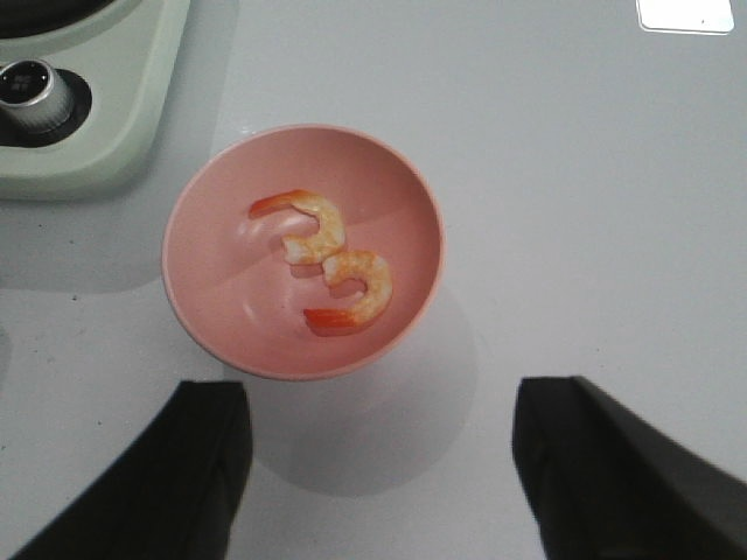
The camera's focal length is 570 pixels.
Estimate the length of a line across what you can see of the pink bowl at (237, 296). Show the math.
Physical span: about 13.2 cm
Edge pixels: (162, 252), (442, 252)
Apparent span = 442 - 162 = 280 px
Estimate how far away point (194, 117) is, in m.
0.376
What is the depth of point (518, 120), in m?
0.374
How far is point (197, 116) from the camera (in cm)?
37.7
